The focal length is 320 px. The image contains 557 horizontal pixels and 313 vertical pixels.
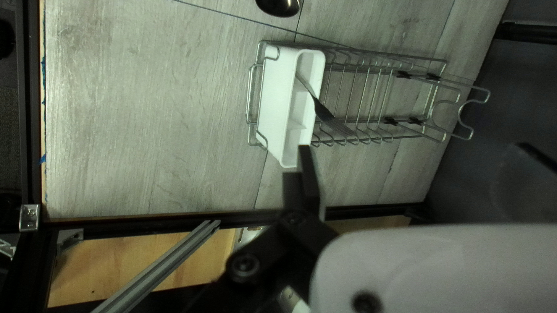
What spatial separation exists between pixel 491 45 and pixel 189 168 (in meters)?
0.68

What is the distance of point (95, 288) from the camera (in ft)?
1.65

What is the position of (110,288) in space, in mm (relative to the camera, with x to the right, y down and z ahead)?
(-271, 212, 512)

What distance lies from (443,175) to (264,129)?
54.0 centimetres

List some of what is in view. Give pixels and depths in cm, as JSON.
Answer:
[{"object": "caddy", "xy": [276, 108], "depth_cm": 42.8}, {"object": "fork", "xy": [329, 115], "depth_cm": 40.4}]

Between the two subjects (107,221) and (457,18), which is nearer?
(107,221)

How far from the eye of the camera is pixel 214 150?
19.41 inches

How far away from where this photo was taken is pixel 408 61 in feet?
1.94

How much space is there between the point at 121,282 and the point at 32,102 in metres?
0.31

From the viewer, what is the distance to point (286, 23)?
18.13 inches

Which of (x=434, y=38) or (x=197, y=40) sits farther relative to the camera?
(x=434, y=38)

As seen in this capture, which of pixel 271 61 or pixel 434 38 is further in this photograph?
pixel 434 38

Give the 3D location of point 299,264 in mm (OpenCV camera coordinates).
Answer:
(7, 37, 110)

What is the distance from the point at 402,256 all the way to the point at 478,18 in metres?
0.72

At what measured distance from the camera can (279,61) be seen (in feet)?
1.35

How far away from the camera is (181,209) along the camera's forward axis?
0.51 meters

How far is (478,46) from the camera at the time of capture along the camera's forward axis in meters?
0.66

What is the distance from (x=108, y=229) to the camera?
17.79 inches
